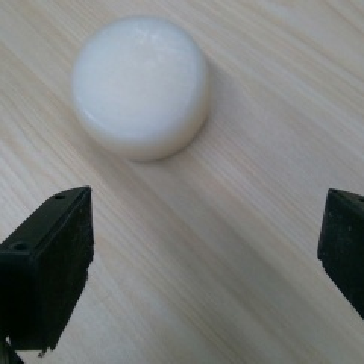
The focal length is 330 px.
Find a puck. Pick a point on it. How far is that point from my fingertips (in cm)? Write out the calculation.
Where the fingertips would meet: pixel (199, 207), depth ≈ 11.2 cm
Puck: pixel (143, 85), depth ≈ 14.4 cm
Forward = object depth − fingertip depth = 14.4 − 11.2 = 3.2 cm
Right of the fingertips ≈ -2.2 cm
Down from the fingertips ≈ -5.1 cm
Straight-line distance = √(forward² + right² + down²) = √(3.2² + (-2.2)² + (-5.1)²) = 6.4 cm
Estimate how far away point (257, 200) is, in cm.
16.7
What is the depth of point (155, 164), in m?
0.174
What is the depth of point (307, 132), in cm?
17.1
